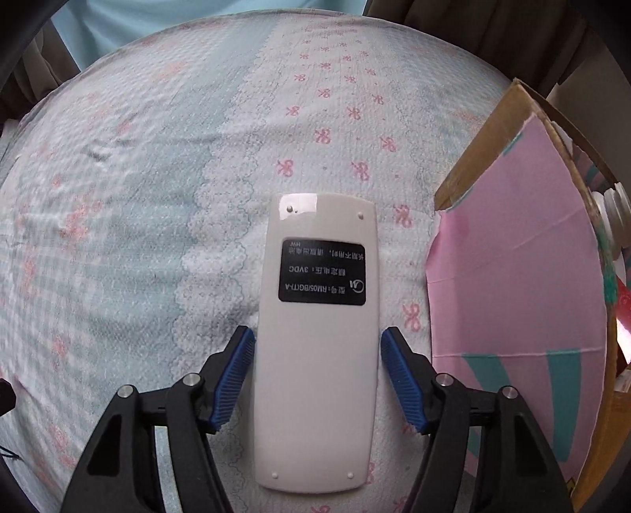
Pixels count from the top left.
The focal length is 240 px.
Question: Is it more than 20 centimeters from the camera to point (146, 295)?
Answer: no

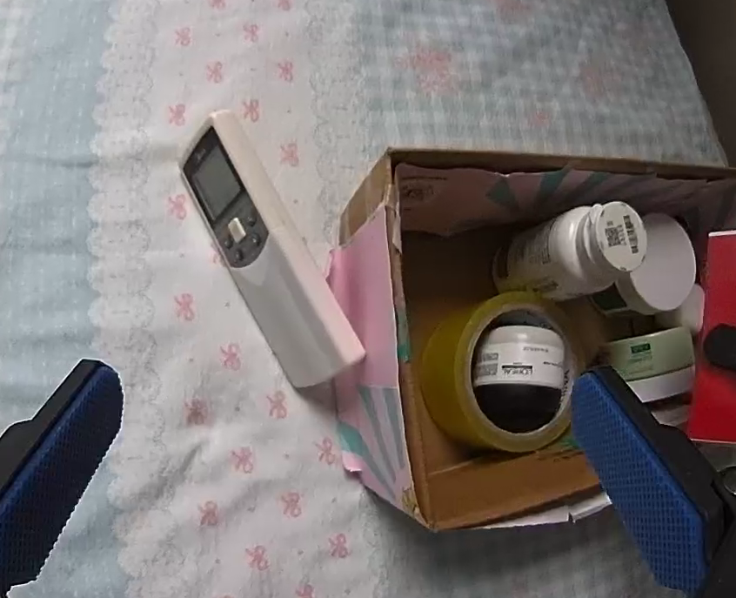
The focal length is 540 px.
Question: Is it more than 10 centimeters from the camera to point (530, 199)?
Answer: yes

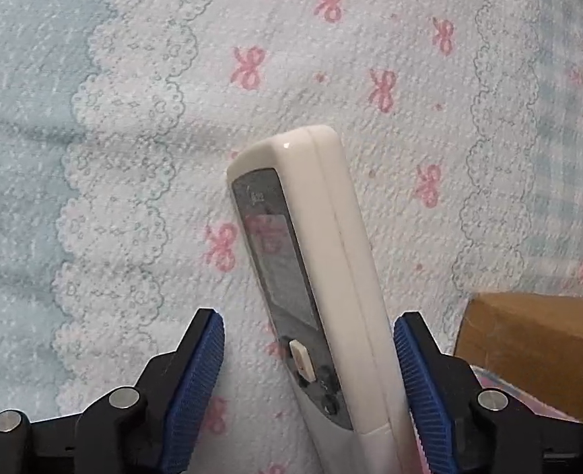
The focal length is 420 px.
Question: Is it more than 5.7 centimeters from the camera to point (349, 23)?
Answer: yes

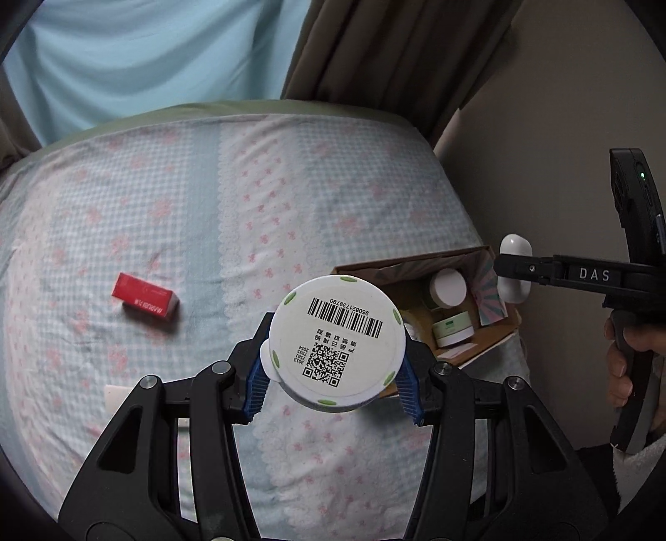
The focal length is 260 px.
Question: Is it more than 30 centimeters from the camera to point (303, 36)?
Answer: yes

